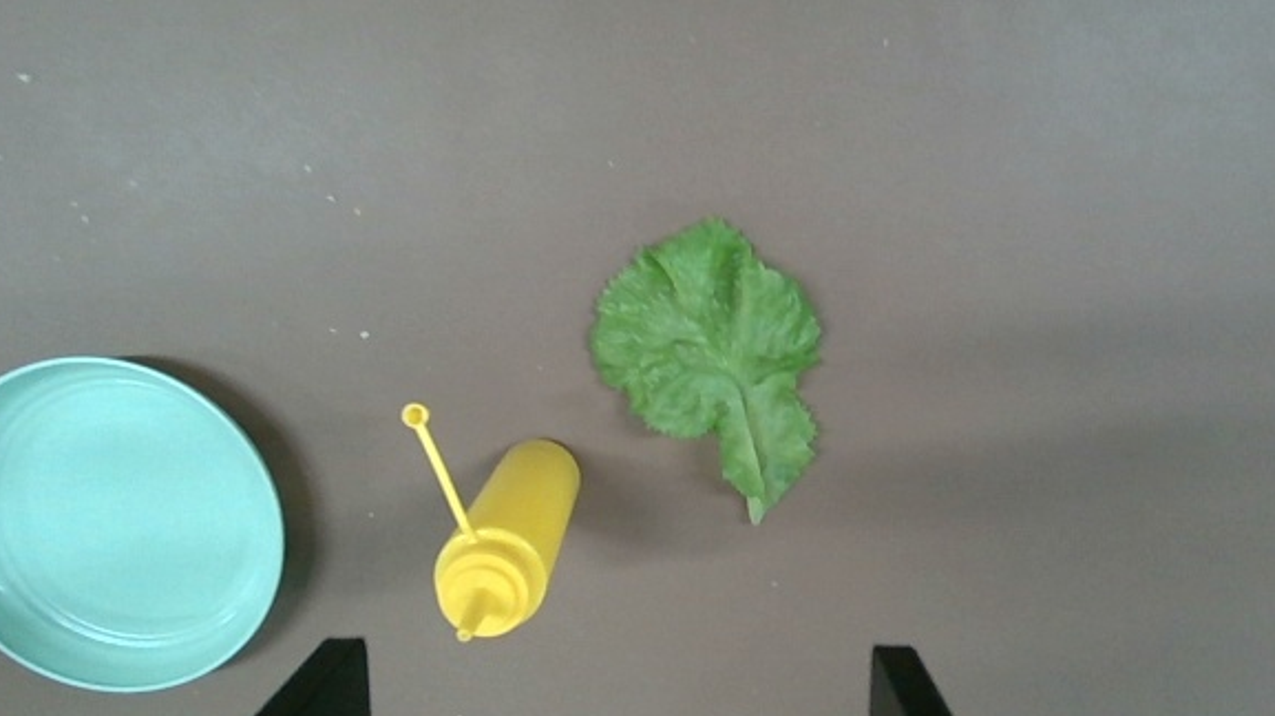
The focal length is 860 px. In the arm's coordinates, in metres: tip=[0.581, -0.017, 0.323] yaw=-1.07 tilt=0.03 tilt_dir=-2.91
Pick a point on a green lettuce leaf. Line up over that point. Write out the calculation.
Green lettuce leaf: at (706, 337)
Going straight down, the gripper lands at: (664, 378)
Offset right in the image ≈ 0.023 m
Offset up in the image ≈ 0.023 m
Image right, in the arm's axes = (cos(yaw), sin(yaw)) = (cos(-1.07), sin(-1.07)) = (0.480, -0.877)
Image up, in the arm's axes = (-sin(yaw), cos(yaw)) = (0.877, 0.480)
Move = offset right × image right + offset up × image up = 0.023 × (0.480, -0.877) + 0.023 × (0.877, 0.480) = (0.031, -0.009) m
New position = tip + move = (0.581, -0.017) + (0.031, -0.009) = (0.612, -0.026) m
Length of the move = √(0.031² + (-0.009)²) = 0.032 m
Lined up already (within 0.02 m)? 0.032 ≥ 0.02, so no
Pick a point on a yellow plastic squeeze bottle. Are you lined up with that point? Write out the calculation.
Yellow plastic squeeze bottle: at (493, 569)
Going straight down, the gripper lands at: (664, 378)
Offset right in the image ≈ -0.068 m
Offset up in the image ≈ -0.055 m
Image right, in the arm's axes = (cos(yaw), sin(yaw)) = (cos(-1.07), sin(-1.07)) = (0.480, -0.877)
Image up, in the arm's axes = (-sin(yaw), cos(yaw)) = (0.877, 0.480)
Move = offset right × image right + offset up × image up = -0.068 × (0.480, -0.877) + (-0.055) × (0.877, 0.480) = (-0.081, 0.033) m
New position = tip + move = (0.581, -0.017) + (-0.081, 0.033) = (0.500, 0.016) m
Length of the move = √((-0.081)² + 0.033²) = 0.087 m
Lined up (within 0.02 m)? 0.087 ≥ 0.02, so no
